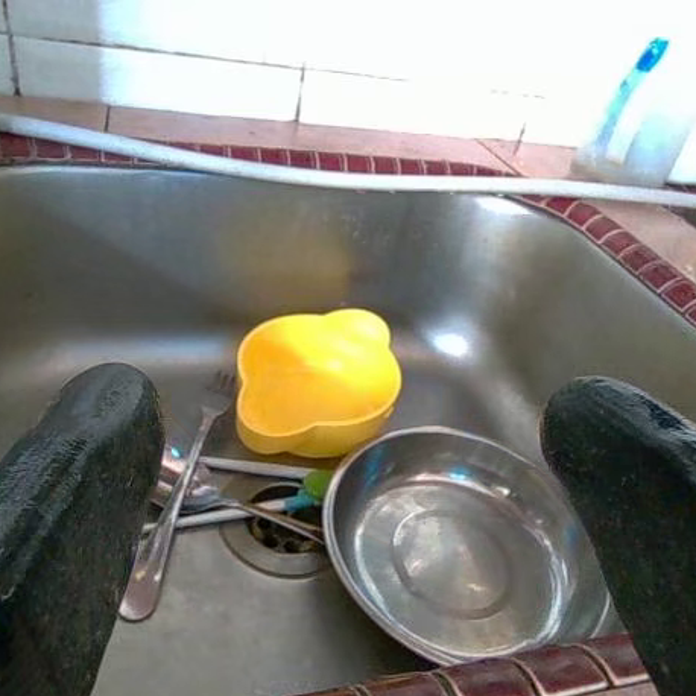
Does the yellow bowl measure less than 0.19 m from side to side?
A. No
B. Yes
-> B
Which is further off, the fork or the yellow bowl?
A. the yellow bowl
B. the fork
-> A
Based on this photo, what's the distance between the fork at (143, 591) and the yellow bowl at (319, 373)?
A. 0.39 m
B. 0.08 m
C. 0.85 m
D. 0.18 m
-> D
